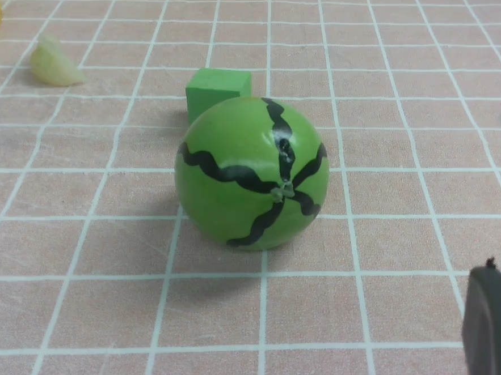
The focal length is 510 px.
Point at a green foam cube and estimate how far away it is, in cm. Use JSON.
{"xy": [217, 89], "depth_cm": 31.8}
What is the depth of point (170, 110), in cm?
36.8
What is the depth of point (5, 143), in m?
0.34
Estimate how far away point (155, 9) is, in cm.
48.5
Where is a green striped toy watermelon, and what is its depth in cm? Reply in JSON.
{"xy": [252, 173], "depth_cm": 22.6}
